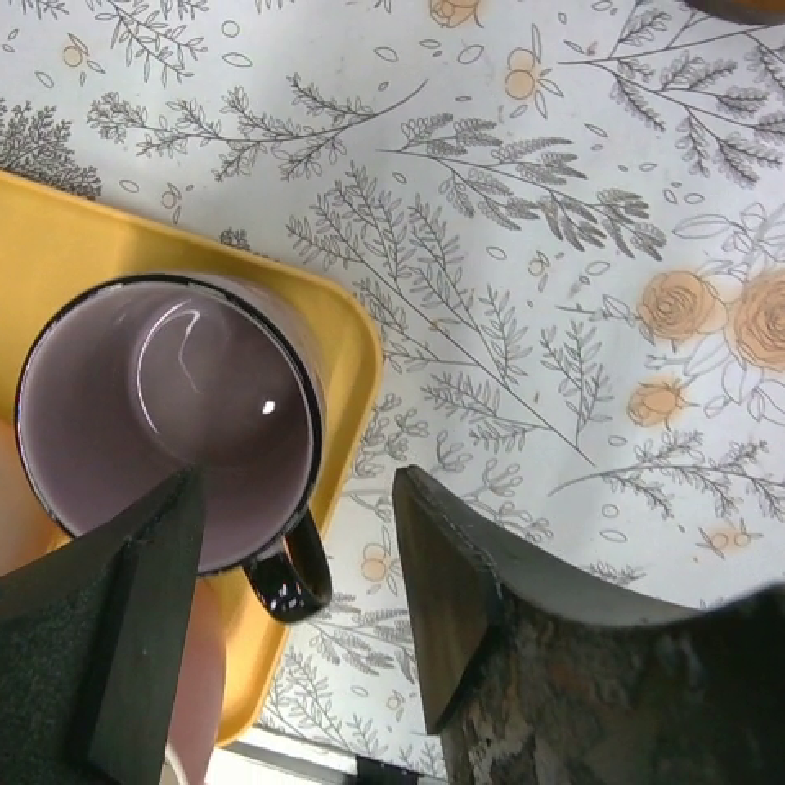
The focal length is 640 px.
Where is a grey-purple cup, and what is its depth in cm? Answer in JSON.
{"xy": [165, 417], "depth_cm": 25.6}
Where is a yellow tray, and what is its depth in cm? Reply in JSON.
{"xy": [18, 246], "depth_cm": 25.8}
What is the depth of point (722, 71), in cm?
22.9
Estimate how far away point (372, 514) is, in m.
0.274
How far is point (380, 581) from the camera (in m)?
0.280
